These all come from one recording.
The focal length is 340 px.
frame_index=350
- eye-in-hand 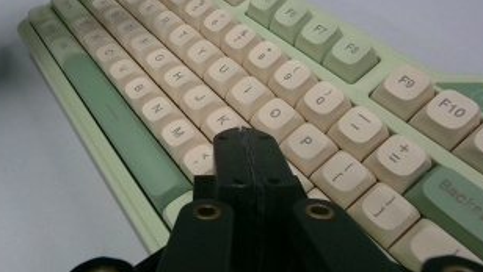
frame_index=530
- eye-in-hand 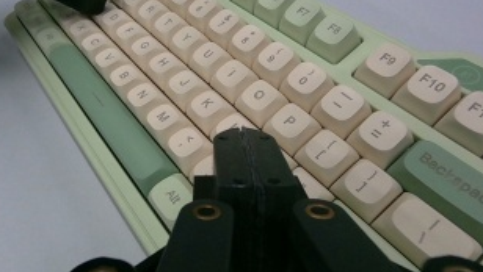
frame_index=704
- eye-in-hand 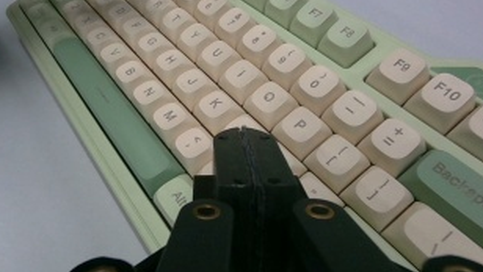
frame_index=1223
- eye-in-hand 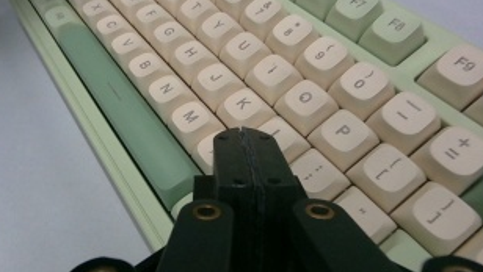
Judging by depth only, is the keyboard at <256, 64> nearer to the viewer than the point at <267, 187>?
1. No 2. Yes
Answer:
1. No
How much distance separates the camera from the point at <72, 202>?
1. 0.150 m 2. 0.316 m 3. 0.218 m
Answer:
1. 0.150 m
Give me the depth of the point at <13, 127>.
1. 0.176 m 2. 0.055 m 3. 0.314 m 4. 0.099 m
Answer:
1. 0.176 m
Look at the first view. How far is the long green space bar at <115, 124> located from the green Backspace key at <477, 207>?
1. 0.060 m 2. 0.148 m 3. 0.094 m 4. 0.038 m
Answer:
2. 0.148 m
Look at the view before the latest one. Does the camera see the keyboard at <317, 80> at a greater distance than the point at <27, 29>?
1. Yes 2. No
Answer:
2. No
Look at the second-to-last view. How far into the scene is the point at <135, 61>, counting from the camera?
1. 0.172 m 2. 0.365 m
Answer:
1. 0.172 m
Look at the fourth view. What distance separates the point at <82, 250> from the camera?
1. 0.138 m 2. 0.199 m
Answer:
1. 0.138 m
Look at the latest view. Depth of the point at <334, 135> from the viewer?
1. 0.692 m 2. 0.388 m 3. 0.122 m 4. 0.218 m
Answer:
3. 0.122 m
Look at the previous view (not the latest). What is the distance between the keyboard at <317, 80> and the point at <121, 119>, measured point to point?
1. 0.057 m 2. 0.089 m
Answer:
2. 0.089 m
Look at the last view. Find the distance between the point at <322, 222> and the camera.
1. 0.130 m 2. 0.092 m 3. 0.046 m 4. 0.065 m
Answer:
4. 0.065 m
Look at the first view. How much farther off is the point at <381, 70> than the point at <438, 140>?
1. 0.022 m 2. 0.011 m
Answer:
1. 0.022 m
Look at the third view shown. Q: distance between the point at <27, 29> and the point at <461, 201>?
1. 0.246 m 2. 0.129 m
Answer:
1. 0.246 m
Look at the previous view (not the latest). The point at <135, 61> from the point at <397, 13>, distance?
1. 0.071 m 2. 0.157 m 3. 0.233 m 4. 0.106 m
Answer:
2. 0.157 m
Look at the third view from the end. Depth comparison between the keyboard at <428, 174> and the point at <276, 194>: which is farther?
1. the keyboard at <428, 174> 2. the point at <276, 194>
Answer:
1. the keyboard at <428, 174>
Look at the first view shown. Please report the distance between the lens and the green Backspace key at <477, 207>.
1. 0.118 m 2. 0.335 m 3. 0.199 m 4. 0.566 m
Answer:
1. 0.118 m
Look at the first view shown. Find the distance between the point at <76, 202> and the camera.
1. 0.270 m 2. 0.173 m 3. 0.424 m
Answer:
2. 0.173 m
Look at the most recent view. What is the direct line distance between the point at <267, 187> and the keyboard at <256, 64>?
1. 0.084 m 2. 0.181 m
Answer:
1. 0.084 m
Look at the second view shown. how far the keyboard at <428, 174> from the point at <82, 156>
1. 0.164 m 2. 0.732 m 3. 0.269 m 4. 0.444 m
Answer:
1. 0.164 m
